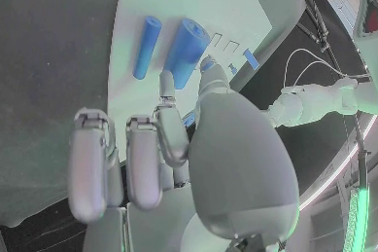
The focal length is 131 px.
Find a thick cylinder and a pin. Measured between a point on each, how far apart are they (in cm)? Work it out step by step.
Thick cylinder: pixel (186, 49), depth ~ 11.9 cm
Pin: pixel (148, 46), depth ~ 10.3 cm
Gap across the image ~ 3.2 cm
Depth gap = 11.9 - 10.3 = 1.6 cm
Straight-line distance = sqrt(gap across the image**2 + depth gap**2) = sqrt(3.2**2 + 1.6**2) = 3.6 cm
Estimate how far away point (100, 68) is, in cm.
10.3
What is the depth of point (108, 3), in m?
0.070
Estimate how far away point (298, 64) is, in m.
0.578
